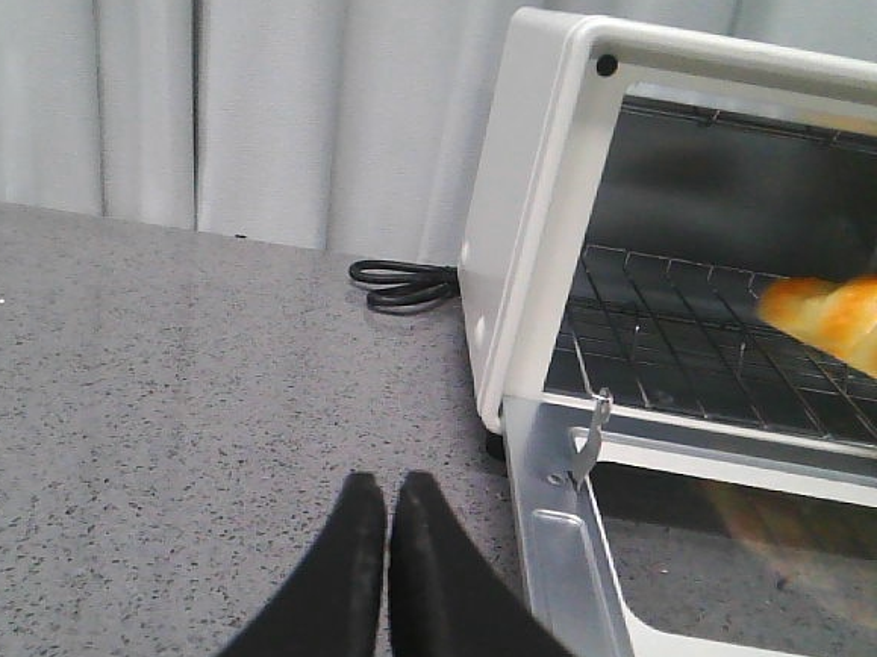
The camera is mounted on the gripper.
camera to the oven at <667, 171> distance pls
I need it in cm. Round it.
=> About 49 centimeters
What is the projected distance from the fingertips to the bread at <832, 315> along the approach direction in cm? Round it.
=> About 22 centimeters
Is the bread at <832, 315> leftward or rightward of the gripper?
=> Right
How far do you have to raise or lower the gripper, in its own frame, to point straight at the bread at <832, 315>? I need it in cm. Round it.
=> Down by 5 centimeters
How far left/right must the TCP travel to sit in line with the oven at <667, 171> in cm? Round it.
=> Right by 19 centimeters
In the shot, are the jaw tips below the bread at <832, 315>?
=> Yes
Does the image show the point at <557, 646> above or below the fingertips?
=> Below
